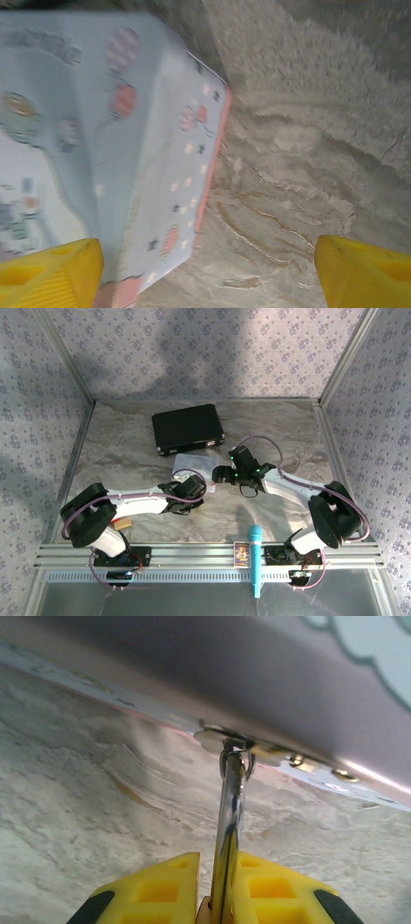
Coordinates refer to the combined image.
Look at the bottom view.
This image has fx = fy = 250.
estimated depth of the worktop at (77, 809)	8.7 cm.
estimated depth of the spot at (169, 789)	9.8 cm.
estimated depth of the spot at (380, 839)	15.2 cm.
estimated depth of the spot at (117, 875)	9.5 cm.
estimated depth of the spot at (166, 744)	9.5 cm.
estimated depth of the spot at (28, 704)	7.7 cm.
